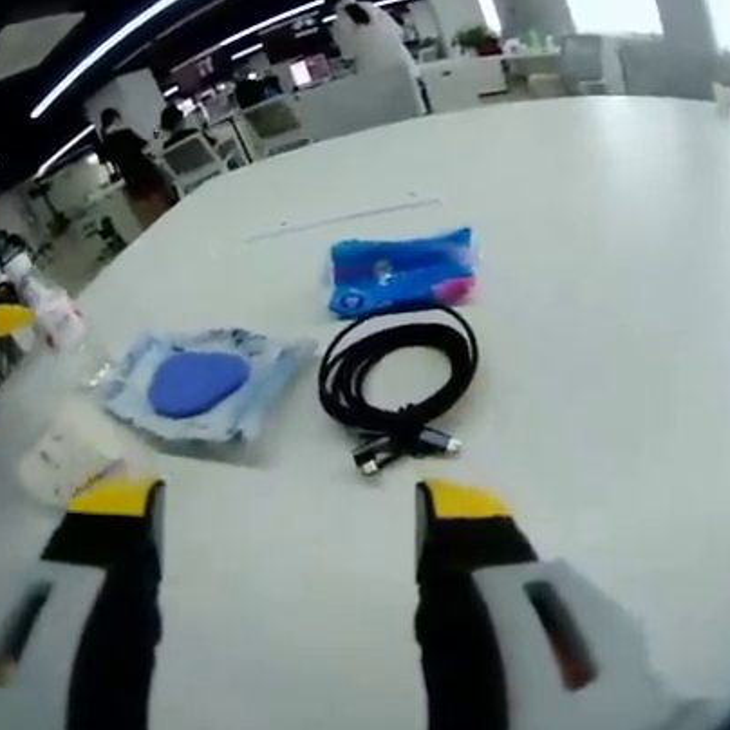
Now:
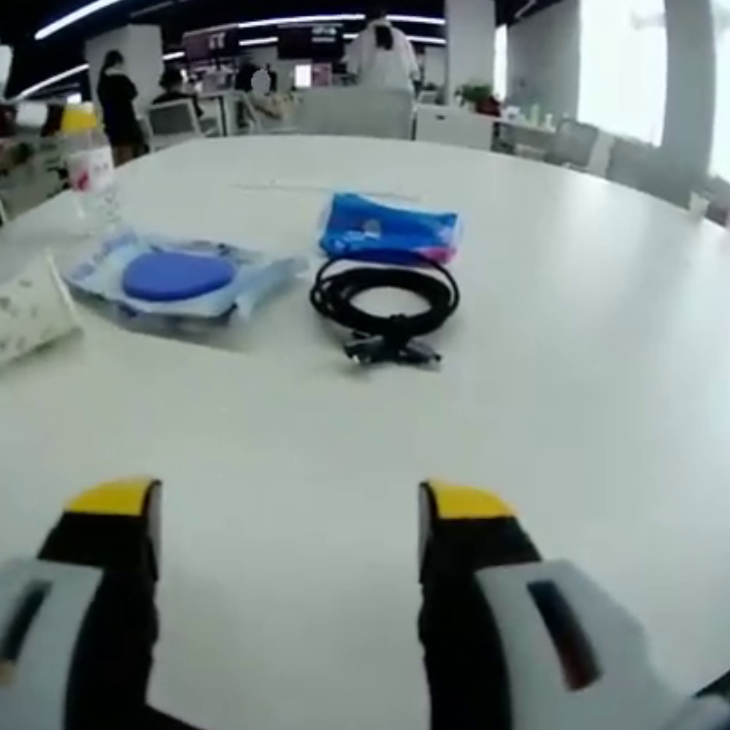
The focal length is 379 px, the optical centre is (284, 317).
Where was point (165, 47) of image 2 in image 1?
[161, 85]
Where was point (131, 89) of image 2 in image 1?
[137, 140]
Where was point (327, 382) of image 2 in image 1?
[342, 492]
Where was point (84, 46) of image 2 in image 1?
[83, 108]
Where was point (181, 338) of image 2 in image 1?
[207, 458]
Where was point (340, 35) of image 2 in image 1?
[320, 21]
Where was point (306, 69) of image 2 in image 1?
[300, 66]
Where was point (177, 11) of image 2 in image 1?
[158, 49]
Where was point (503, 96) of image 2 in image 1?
[499, 31]
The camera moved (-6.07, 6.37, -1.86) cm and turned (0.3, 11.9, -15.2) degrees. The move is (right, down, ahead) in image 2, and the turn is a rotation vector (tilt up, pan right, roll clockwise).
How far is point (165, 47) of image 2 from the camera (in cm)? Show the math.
In image 1: (161, 85)
Lens distortion: too large to triangulate
Estimated depth: about 484.7 cm
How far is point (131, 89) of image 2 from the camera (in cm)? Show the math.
In image 1: (137, 140)
Lens distortion: too large to triangulate
Estimated depth: about 287.3 cm
